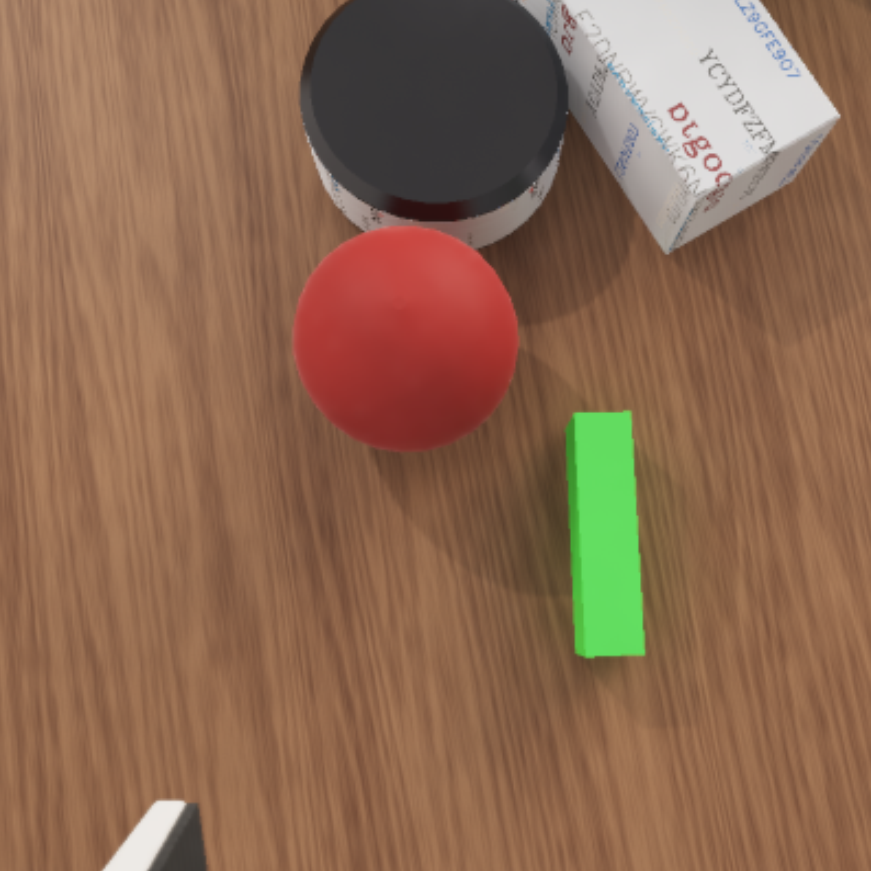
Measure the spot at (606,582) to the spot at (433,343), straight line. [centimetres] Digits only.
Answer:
8.9
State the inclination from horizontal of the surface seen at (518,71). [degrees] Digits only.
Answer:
0
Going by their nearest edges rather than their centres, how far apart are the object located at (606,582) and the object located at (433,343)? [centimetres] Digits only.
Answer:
2.2
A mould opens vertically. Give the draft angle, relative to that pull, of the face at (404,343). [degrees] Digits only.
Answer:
70
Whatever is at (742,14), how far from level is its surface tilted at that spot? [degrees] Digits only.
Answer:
0
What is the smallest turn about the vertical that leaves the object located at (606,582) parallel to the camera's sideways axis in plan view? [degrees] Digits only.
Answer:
89
